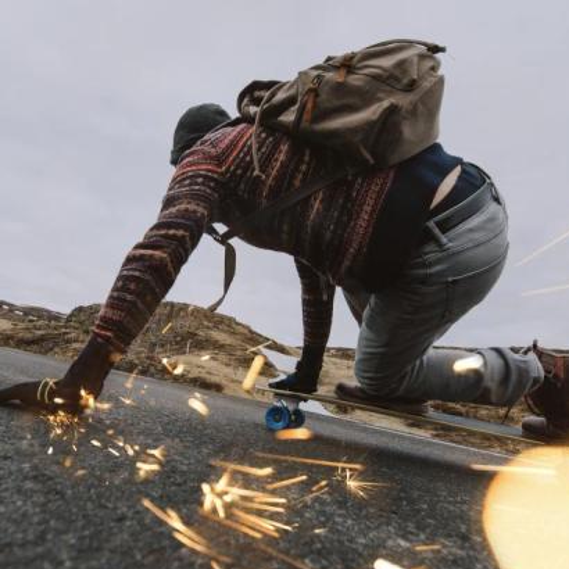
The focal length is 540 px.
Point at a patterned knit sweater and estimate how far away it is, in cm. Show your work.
Location: (238, 196)
Edge pixels: (121, 268), (390, 182)
Size in the image = √((390 - 121)² + (268 - 182)²) = 282 px
Actual size ≈ 58.7 cm
Distance from the camera = focal length · actual size / size in the image = 540 · 58.7 / 282 = 112.4 cm
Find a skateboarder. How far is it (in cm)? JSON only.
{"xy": [353, 260], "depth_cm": 112.2}
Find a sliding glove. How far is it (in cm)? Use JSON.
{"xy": [67, 386], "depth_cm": 99.8}
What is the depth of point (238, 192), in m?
1.160
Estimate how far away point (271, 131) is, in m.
1.168
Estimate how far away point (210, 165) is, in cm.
115.3
